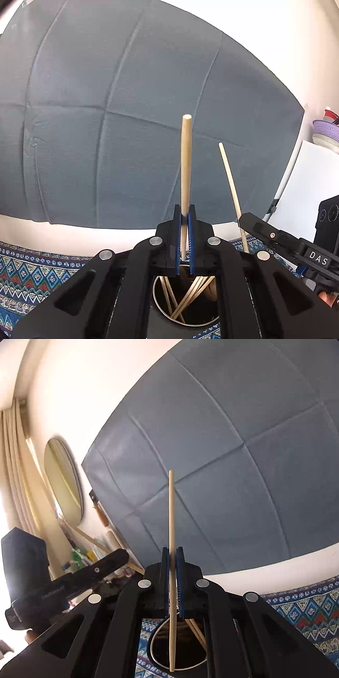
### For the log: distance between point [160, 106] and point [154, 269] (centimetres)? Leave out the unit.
32.9

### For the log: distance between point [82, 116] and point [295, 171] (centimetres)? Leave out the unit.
92.6

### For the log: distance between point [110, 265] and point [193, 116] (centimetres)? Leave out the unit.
36.7

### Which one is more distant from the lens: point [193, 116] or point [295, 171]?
point [295, 171]

